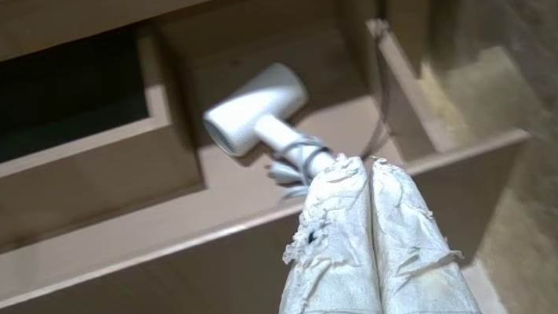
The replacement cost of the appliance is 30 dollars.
Please report the distance between the lens and the spot at pixel x=460, y=12. In centimeters, please. Leave out the unit. -> 62.7
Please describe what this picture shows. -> A gripper with worn white fingers is positioned over an open drawer containing a white hair dryer with its cord wrapped around the handle.
How much distance lies between the spot at pixel x=530, y=287 and the hair dryer located at x=259, y=106, point to point, in centimeters? Leave out the unit. -> 43.2
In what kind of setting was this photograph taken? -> At an open drawer
The spot at pixel x=91, y=206 farther than the spot at pixel x=549, y=19 by, in centimeters? Leave out the unit. -> 18.8
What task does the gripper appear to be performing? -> Placing or retrieving a hair dryer
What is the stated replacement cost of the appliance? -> 30 dollars
Distance from camera to the hair dryer located at x=259, y=106: does it exceed 110cm? -> No
